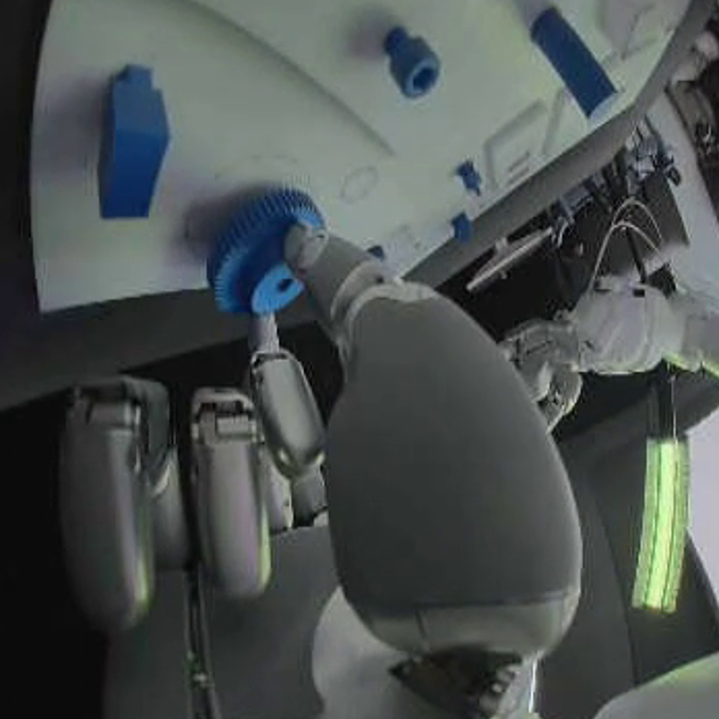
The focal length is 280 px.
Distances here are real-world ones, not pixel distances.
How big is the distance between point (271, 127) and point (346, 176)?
0.197 feet

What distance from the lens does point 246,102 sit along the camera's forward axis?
0.073 meters

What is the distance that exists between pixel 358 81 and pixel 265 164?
47mm

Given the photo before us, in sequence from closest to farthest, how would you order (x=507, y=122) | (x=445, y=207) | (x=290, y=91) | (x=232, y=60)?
(x=232, y=60) < (x=290, y=91) < (x=507, y=122) < (x=445, y=207)

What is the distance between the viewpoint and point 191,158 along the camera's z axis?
3.07 inches

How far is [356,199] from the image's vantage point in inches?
6.59

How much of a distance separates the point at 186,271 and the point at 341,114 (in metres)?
0.101

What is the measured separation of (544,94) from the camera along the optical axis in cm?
13.9

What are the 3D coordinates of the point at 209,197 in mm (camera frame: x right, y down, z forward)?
(-62, -55, 100)

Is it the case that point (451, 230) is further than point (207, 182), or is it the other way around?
point (451, 230)

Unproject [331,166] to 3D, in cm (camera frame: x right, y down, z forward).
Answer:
(-1.3, -7.8, 12.8)

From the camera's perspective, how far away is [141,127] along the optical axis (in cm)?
3.7

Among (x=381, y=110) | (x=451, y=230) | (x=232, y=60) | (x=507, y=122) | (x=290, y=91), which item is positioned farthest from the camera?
(x=451, y=230)

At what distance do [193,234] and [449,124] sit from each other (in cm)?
14.5

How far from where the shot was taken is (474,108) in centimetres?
12.7

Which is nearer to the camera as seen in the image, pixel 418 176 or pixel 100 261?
pixel 100 261

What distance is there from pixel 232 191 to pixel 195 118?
0.128 feet

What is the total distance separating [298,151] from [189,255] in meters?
0.068

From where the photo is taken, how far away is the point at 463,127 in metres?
0.141

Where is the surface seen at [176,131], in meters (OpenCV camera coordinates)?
(-0.057, -0.059, 0.066)

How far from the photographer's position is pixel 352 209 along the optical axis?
0.177 metres

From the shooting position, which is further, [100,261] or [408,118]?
[408,118]

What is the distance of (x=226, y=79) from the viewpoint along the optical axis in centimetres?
6.1
